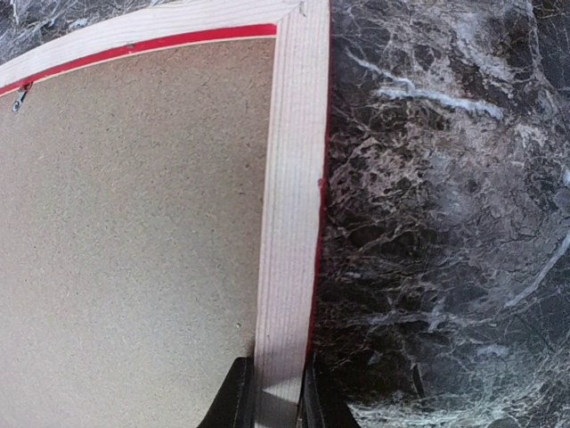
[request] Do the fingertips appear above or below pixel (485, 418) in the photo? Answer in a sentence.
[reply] In the photo, the fingertips are above pixel (485, 418).
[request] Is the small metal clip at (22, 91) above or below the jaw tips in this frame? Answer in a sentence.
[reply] The small metal clip at (22, 91) appears above the jaw tips in the frame.
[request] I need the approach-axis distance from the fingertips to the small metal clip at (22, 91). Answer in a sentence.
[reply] It's 76 millimetres.
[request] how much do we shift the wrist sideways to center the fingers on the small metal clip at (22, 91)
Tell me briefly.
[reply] Roughly 144 millimetres left.
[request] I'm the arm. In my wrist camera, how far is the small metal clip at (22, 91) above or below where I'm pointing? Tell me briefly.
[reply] About 98 millimetres up.
